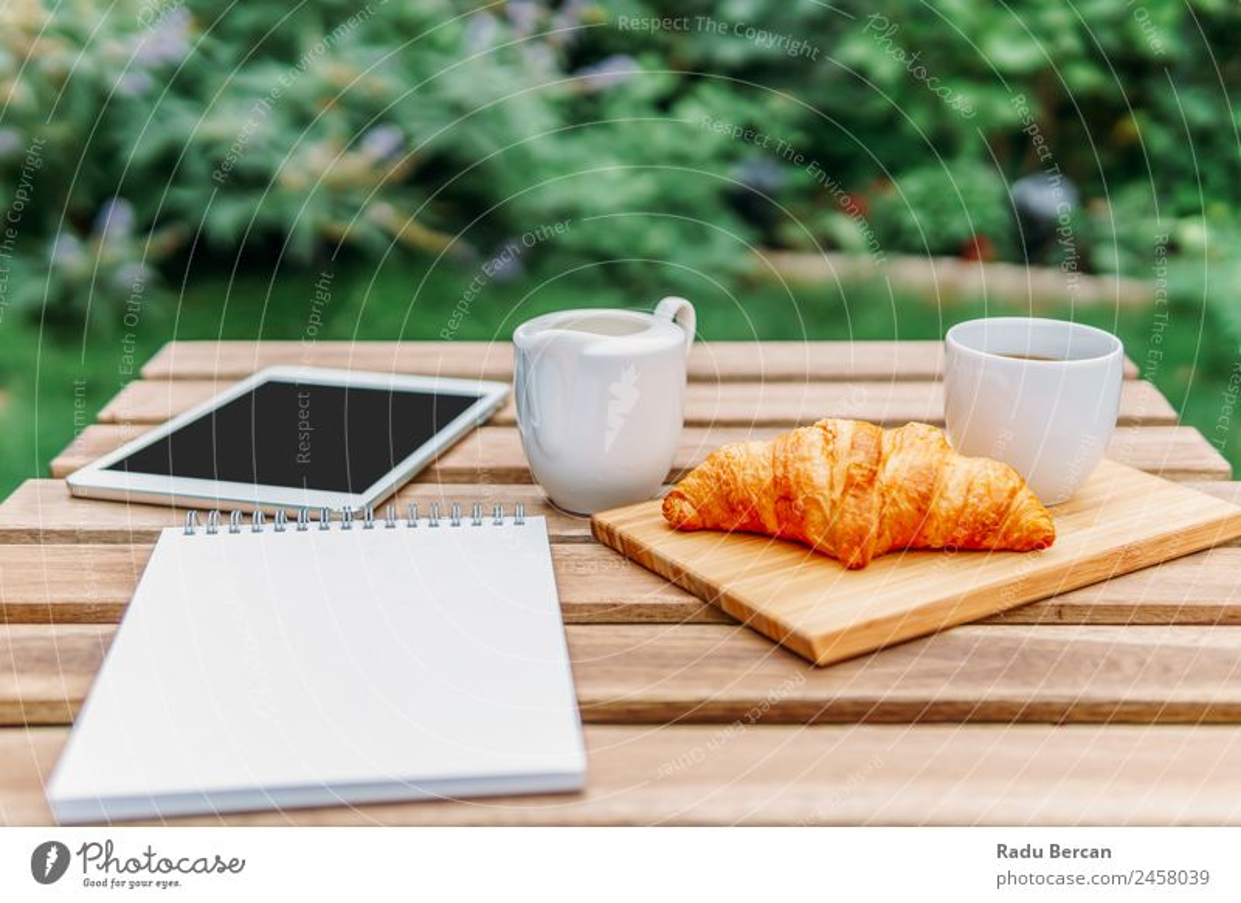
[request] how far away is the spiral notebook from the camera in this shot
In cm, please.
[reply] 66.2cm
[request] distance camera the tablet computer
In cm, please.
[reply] 85.3cm
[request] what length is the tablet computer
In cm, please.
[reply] 19.0cm
